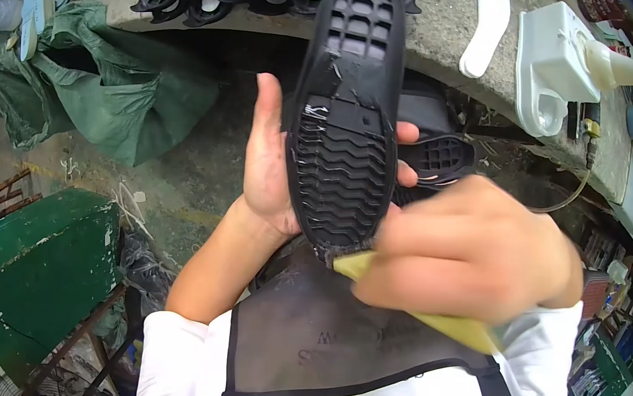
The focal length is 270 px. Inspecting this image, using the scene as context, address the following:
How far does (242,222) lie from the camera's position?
0.230m

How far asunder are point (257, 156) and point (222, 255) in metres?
0.114

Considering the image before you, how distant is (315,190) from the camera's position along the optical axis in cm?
21.2

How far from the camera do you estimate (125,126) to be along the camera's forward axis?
479 mm

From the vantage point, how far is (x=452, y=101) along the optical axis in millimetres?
901

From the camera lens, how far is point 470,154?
35.3cm

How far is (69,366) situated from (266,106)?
1917 mm

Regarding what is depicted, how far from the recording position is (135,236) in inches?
43.63

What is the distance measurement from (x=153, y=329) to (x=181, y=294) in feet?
0.193

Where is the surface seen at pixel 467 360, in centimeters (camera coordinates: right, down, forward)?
(13.9, 13.4, 17.3)

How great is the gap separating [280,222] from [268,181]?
0.044 meters

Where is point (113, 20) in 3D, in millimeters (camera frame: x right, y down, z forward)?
(-313, -311, 268)

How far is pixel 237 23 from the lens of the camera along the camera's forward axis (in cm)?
29.8

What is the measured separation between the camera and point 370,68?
0.181 metres

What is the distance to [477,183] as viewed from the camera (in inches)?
4.71

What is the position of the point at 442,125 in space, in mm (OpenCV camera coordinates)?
(196, -114, 368)
